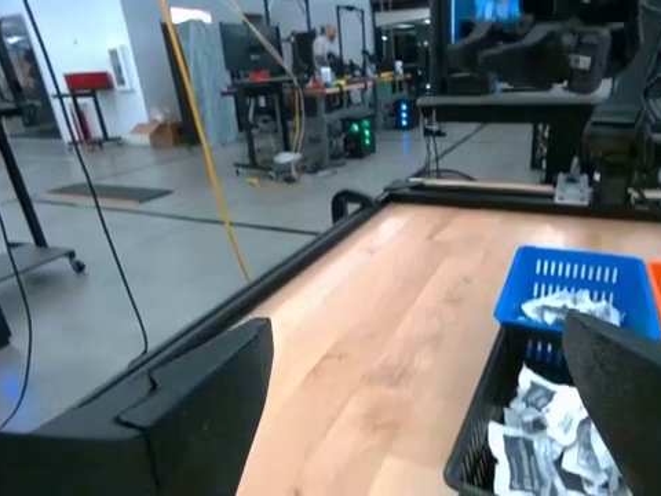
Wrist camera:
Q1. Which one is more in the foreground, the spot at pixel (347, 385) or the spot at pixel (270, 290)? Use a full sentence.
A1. From the camera's viewpoint, the closer of the spot at pixel (347, 385) and the spot at pixel (270, 290) is the spot at pixel (347, 385).

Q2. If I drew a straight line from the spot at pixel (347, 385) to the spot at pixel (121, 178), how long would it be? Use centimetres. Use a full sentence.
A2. The spot at pixel (347, 385) and the spot at pixel (121, 178) sit about 420.4 centimetres from each other.

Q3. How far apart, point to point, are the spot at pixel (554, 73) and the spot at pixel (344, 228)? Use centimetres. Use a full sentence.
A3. Measured point to point, the spot at pixel (554, 73) and the spot at pixel (344, 228) are 36.6 centimetres apart.

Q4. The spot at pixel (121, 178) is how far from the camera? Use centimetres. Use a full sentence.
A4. From the viewpoint of this photo, the spot at pixel (121, 178) is 408.9 centimetres away.

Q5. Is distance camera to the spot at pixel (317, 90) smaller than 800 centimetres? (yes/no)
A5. Yes.

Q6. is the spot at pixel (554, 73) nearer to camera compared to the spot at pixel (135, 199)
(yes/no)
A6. Yes.

